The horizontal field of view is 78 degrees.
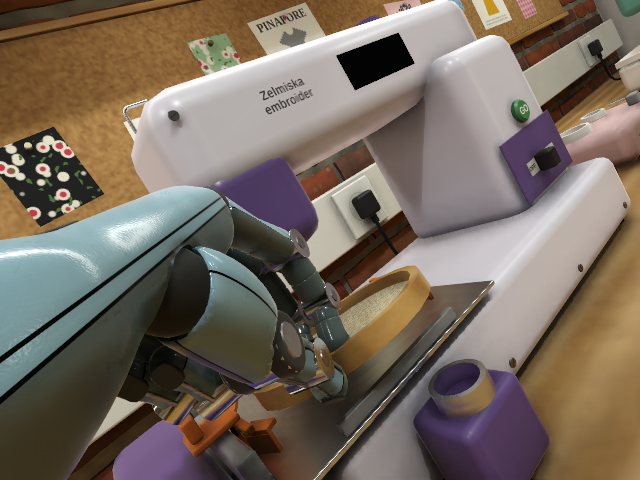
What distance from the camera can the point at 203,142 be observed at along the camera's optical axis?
0.243 m

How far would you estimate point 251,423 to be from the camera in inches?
8.81

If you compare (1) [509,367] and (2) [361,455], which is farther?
(1) [509,367]

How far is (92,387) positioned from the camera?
64 millimetres

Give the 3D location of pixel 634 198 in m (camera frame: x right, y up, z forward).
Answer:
(0.342, 0.045, 0.432)

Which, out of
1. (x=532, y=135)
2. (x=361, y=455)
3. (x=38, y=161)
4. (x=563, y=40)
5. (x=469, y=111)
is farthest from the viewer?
(x=563, y=40)

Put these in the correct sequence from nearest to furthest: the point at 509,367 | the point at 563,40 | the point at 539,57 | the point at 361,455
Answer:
the point at 361,455, the point at 509,367, the point at 539,57, the point at 563,40

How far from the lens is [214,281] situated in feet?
0.350

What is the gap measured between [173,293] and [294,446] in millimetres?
148

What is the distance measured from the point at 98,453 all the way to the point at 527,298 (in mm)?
501

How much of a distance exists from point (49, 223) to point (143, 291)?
48.4cm

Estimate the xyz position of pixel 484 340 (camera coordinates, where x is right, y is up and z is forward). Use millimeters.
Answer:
(106, -64, 255)

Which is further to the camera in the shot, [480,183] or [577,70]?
[577,70]

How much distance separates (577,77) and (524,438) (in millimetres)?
1280

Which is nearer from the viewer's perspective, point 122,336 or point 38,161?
point 122,336

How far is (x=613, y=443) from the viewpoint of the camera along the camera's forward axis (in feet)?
0.654

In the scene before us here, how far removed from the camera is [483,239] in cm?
35.5

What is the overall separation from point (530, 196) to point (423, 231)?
0.413ft

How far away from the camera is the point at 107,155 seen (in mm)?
519

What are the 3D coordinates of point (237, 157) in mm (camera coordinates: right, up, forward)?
(-53, 53, 253)

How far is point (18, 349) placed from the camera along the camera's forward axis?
0.181 feet

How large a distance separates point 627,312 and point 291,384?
26.0 cm

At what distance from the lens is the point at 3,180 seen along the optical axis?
0.459 meters
